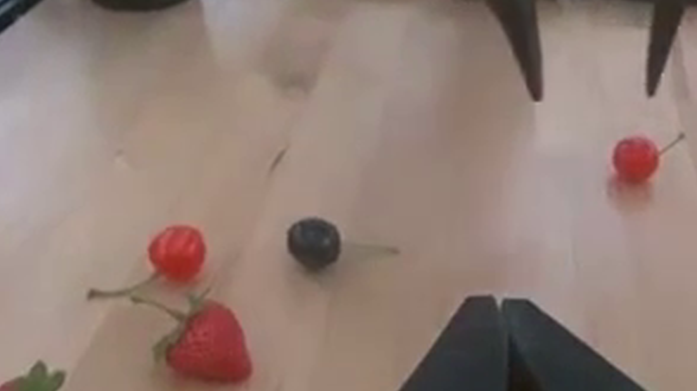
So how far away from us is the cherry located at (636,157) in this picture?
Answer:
42.3 cm
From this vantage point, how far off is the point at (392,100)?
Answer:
50.8 cm
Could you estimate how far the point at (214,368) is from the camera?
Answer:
31.1 cm
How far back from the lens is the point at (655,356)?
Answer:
32.6 cm
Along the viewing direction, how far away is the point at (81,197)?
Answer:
42.5 cm
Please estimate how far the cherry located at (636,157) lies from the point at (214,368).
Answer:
26.0 cm
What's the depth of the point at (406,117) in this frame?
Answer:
49.1 cm
